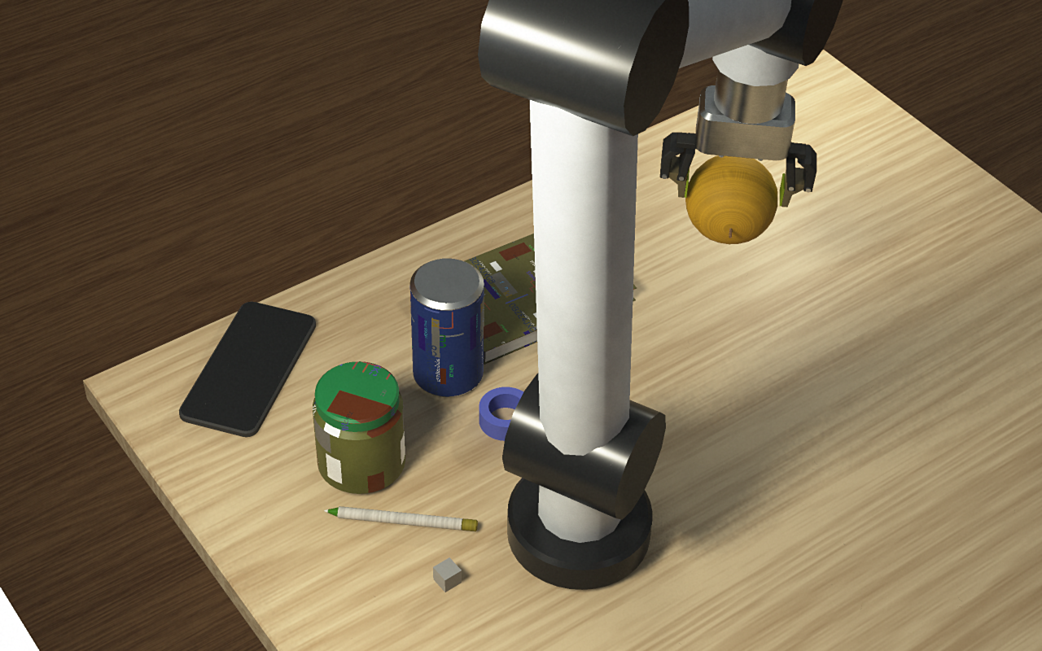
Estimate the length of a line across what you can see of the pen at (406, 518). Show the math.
Physical size ≈ 13.4 cm
Edges: (324, 510), (477, 525)
Size in pixels = √((477 - 324)² + (525 - 510)²) = 154 px
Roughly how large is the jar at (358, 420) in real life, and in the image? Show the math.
Physical size ≈ 11.6 cm
Edges: (356, 361), (361, 493)
Size in pixels = √((361 - 356)² + (493 - 361)²) = 132 px
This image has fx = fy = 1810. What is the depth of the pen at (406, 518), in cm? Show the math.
Depth = focal length × physical size / size in pixels = 1810 × 13.4 / 154 = 157.5 cm
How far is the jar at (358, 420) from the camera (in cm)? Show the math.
Depth = focal length × physical size / size in pixels = 1810 × 11.6 / 132 = 159.1 cm
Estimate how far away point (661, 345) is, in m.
1.728
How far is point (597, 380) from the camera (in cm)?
136.0
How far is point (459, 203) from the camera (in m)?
2.930
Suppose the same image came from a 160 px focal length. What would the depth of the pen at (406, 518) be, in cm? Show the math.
Depth = focal length × physical size / size in pixels = 160 × 13.4 / 154 = 13.9 cm
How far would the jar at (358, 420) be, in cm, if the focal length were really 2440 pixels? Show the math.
Depth = focal length × physical size / size in pixels = 2440 × 11.6 / 132 = 214.4 cm
